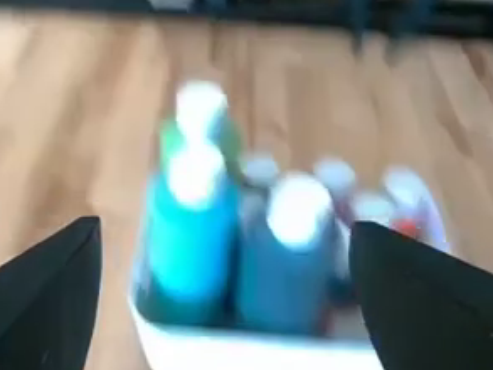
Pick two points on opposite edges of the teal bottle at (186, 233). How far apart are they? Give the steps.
Actual span: about 4.8 cm
Edge pixels: (146, 229), (235, 238)
Span in pixels = sqrt((235 - 146)^2 + (238 - 229)^2) = 89 px
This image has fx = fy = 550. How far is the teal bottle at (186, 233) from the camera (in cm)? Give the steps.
Depth = focal length * actual span / span in pixels = 550 * 4.8 / 89 = 29.7 cm
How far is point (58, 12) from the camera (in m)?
0.708
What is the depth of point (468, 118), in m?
0.567
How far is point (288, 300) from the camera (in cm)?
28.5
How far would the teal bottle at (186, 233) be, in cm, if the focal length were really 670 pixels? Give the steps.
Depth = focal length * actual span / span in pixels = 670 * 4.8 / 89 = 36.1 cm
